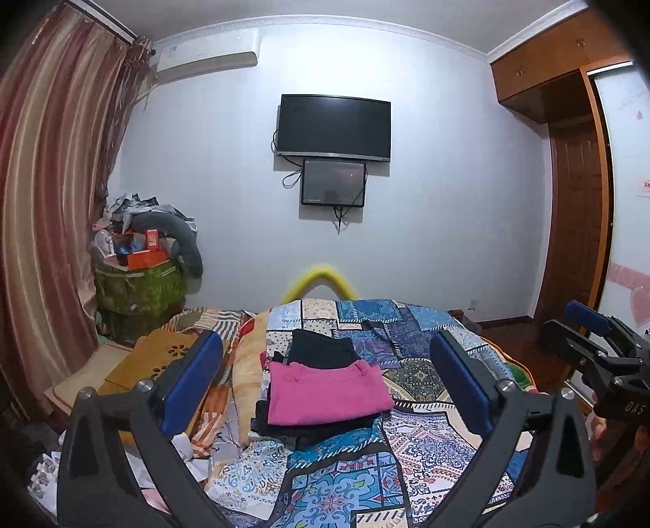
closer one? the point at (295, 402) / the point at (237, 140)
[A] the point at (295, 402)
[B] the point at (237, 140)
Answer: A
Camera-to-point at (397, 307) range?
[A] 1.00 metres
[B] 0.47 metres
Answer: A
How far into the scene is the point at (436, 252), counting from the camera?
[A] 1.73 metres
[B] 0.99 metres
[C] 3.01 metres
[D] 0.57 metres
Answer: A
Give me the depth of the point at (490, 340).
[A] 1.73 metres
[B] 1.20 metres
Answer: A
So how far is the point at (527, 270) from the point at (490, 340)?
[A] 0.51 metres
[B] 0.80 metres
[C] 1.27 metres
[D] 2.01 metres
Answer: B
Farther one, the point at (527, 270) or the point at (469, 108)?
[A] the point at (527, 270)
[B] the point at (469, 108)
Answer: A
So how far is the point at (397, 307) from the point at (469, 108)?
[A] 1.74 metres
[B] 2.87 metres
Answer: A
